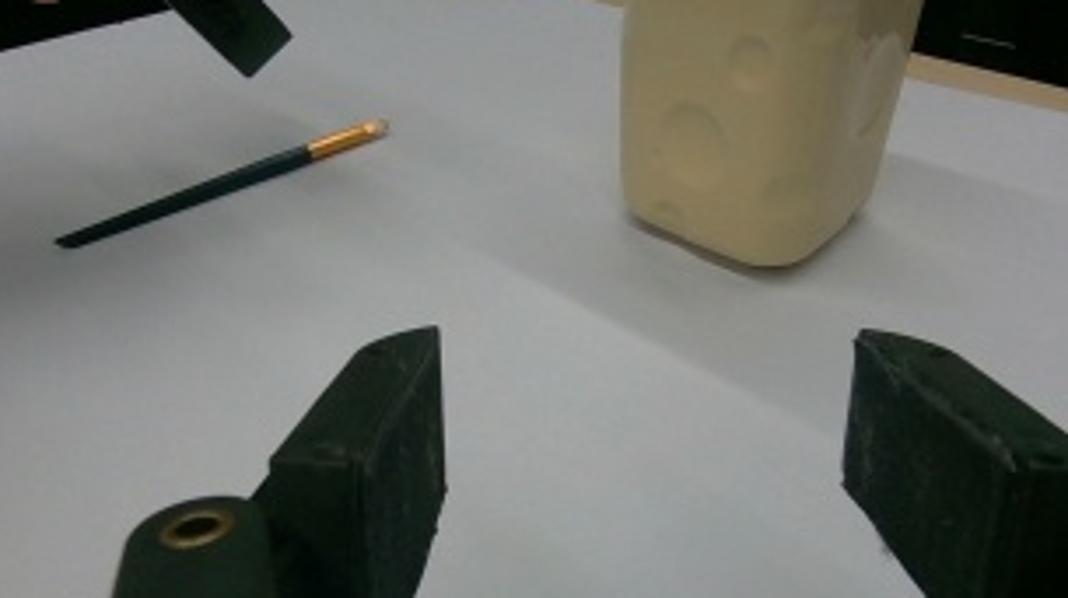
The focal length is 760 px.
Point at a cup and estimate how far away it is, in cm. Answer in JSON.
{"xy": [768, 82], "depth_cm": 22.8}
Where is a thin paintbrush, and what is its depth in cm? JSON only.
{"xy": [215, 183], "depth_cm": 33.3}
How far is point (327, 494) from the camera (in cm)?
6.8
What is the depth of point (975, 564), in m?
0.075
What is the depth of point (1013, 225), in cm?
30.0
